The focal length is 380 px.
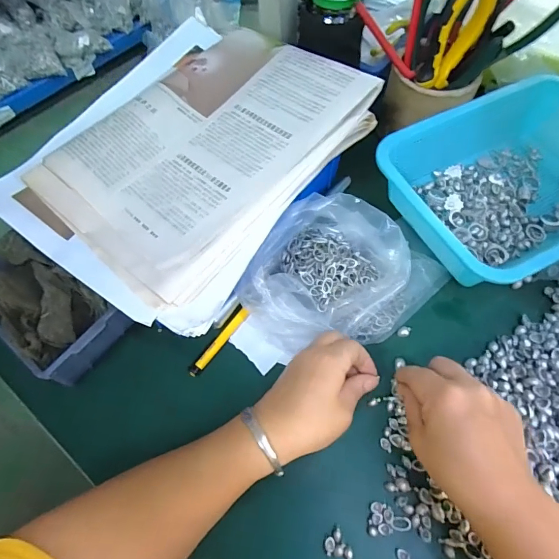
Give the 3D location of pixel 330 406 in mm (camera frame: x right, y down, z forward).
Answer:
(38, 95, 288)

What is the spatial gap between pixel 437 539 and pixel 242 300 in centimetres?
24.6

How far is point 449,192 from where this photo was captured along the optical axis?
17.56 inches

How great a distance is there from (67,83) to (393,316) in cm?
158.0

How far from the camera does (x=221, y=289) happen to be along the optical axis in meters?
0.297

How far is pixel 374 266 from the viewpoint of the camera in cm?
38.8

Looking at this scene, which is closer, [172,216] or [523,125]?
[172,216]

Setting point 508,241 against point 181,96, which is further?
point 508,241

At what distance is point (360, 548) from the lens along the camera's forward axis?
0.298 meters

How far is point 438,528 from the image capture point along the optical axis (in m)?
0.301

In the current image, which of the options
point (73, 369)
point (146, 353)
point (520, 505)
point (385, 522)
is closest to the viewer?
point (520, 505)

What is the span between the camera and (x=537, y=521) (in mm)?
229

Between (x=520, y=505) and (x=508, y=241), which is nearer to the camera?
(x=520, y=505)

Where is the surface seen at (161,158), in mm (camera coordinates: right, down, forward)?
(-107, -110, 350)

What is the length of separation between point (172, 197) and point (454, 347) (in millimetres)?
296

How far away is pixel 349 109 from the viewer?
34.1 cm

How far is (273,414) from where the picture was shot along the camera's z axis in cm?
28.2

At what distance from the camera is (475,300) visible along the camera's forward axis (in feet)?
1.294

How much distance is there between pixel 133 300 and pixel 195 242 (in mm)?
65

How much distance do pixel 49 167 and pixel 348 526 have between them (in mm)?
391

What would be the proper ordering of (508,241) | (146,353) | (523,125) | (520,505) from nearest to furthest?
1. (520,505)
2. (146,353)
3. (508,241)
4. (523,125)

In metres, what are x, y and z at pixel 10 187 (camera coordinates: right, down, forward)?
(-0.238, -0.081, 0.340)

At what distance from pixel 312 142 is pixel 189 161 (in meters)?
0.111
